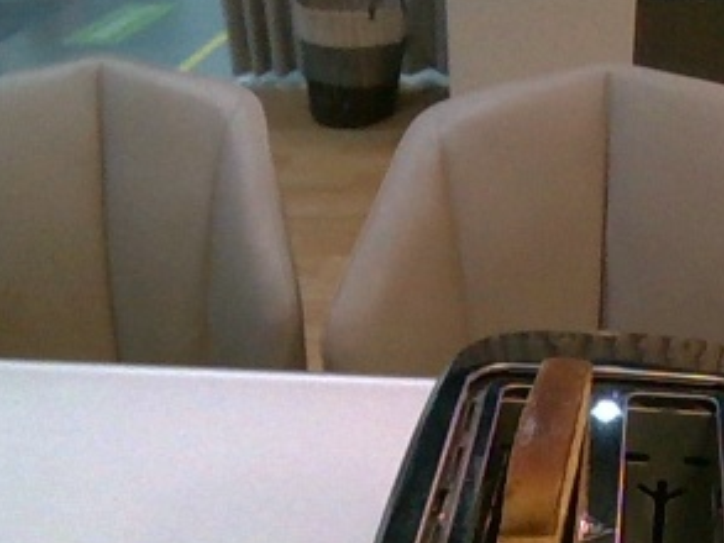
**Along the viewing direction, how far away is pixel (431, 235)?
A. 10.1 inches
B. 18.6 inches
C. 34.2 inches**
C

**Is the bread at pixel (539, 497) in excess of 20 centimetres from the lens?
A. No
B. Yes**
B

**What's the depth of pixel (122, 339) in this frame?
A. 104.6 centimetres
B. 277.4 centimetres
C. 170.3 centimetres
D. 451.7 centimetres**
A

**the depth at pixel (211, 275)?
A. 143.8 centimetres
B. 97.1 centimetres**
B

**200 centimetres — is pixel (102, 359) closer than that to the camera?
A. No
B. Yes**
B

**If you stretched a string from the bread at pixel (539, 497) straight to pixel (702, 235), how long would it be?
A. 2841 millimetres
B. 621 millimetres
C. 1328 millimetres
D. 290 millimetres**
B

